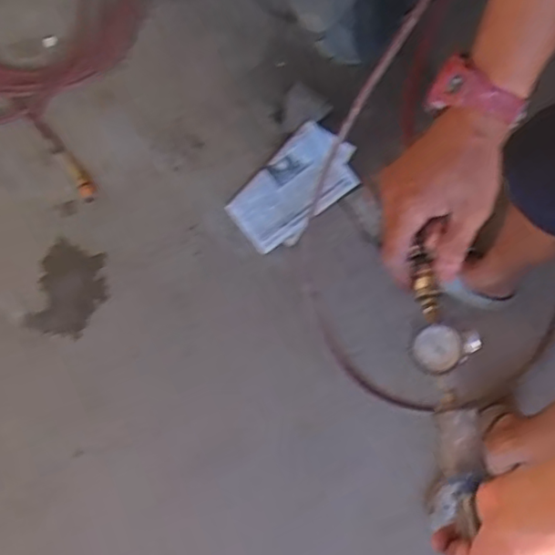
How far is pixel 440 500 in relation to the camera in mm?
1162

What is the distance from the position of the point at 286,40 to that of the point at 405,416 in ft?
2.85

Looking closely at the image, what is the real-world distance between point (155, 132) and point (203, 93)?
140mm

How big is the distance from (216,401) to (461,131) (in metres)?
0.82

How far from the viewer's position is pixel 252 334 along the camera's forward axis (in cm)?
119.0

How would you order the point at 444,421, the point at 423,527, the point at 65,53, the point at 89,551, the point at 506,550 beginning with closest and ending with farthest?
1. the point at 506,550
2. the point at 444,421
3. the point at 89,551
4. the point at 423,527
5. the point at 65,53

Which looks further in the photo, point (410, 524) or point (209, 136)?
point (209, 136)

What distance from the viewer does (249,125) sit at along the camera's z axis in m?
1.30

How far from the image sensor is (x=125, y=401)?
115.0 cm

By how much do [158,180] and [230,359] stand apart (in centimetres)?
42.8

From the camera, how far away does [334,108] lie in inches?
52.33

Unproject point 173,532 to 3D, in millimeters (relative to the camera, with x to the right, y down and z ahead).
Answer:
(-204, 499, 1097)

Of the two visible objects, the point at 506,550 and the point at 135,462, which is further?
the point at 135,462

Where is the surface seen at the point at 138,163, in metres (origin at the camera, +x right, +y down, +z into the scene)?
(-0.310, -0.254, 1.266)

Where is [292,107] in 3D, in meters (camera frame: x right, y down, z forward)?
(0.030, -0.383, 1.318)

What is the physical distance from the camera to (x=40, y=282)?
1194 millimetres

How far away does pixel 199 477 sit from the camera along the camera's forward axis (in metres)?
1.12

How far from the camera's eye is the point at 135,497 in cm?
108.3

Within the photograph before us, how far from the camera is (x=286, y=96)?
1320 millimetres

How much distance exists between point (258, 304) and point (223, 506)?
412mm

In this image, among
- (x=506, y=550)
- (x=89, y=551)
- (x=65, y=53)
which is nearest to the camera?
(x=506, y=550)

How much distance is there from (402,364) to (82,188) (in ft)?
2.56

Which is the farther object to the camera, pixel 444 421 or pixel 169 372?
pixel 169 372
